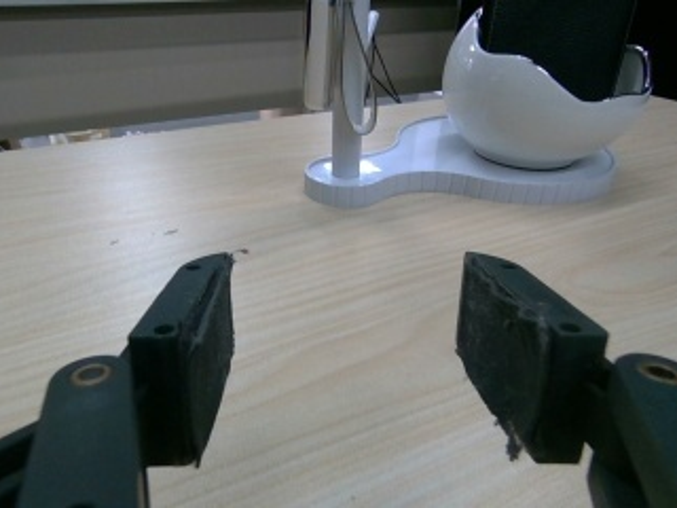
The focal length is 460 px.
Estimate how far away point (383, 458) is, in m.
0.153
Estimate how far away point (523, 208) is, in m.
0.311
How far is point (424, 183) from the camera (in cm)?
32.7
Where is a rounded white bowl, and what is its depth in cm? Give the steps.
Location: (523, 121)
Edges: (443, 76), (634, 120)
Span in the image = sqrt((634 - 443)^2 + (120 - 76)^2) = 196 px
True span: about 12.7 cm
Depth = focal length * true span / span in the image = 460 * 12.7 / 196 = 29.8 cm
